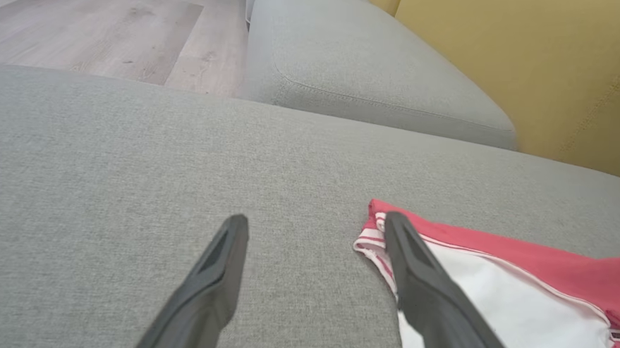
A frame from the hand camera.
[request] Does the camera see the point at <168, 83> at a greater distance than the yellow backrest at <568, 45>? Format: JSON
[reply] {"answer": true}
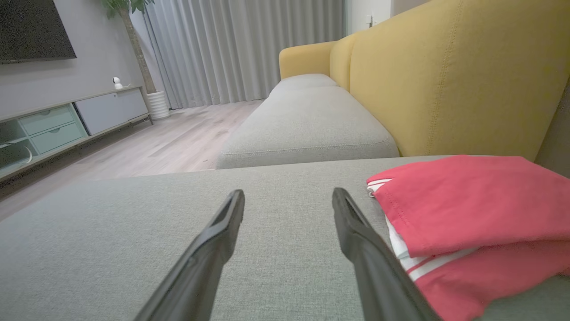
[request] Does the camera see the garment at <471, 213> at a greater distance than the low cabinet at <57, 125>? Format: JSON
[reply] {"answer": false}
